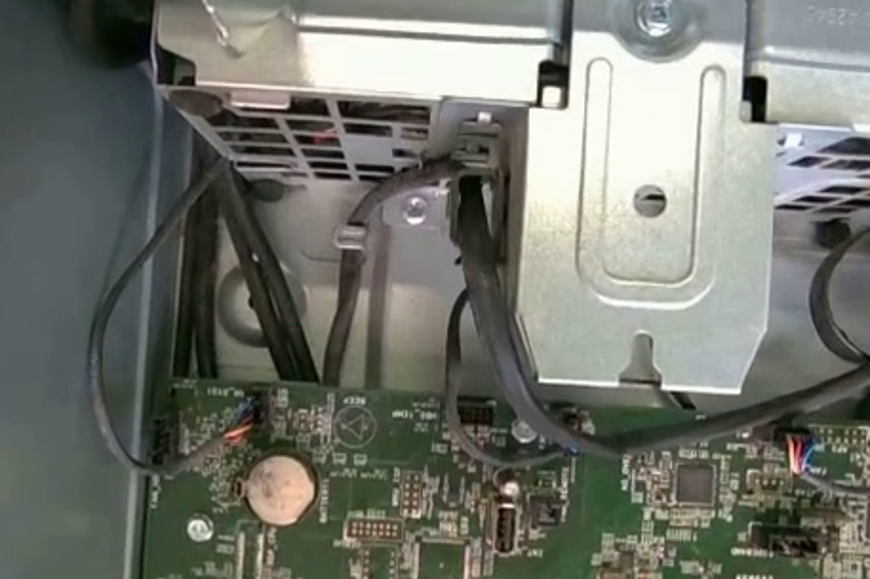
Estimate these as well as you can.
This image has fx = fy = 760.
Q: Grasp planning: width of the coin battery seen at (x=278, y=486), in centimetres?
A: 2.1 centimetres.
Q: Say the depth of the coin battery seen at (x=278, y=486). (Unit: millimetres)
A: 219 millimetres.
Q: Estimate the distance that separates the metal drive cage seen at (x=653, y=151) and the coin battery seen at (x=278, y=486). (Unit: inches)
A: 5.4 inches.
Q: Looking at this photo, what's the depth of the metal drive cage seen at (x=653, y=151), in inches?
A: 5.7 inches.
